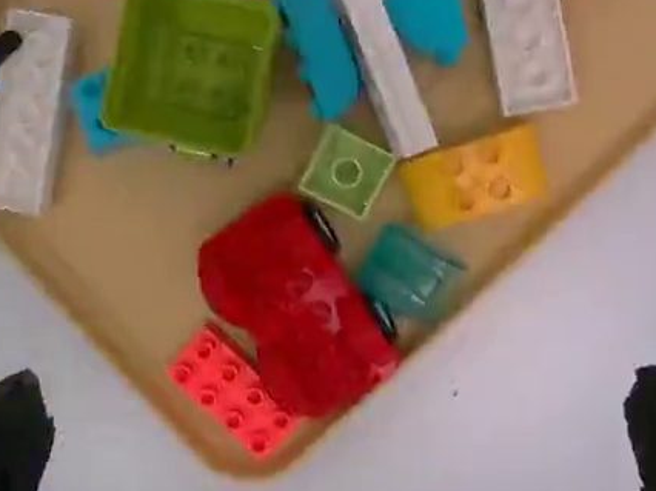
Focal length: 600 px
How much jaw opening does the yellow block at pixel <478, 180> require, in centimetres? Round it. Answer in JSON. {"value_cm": 3}
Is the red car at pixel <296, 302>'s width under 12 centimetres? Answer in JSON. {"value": true}
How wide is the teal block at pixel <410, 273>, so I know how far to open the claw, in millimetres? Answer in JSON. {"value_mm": 41}
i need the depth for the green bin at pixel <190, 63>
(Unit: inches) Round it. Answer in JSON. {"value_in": 11}
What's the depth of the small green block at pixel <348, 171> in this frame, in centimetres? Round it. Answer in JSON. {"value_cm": 26}
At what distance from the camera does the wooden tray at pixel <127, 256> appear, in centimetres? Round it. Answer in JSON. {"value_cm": 30}
